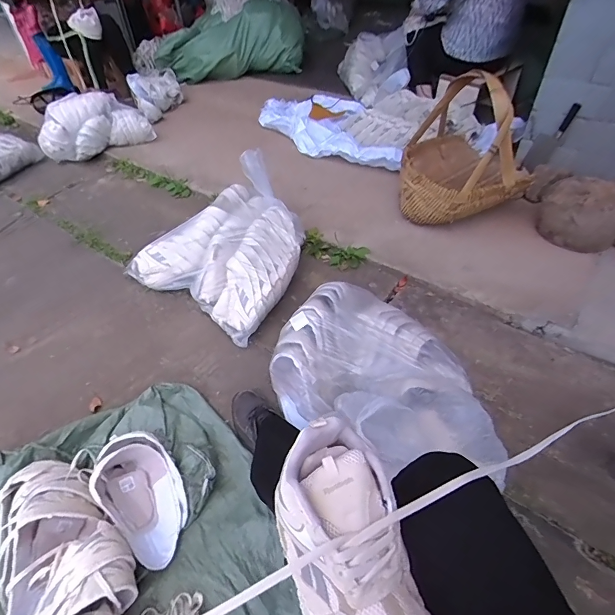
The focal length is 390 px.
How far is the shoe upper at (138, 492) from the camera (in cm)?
77.9
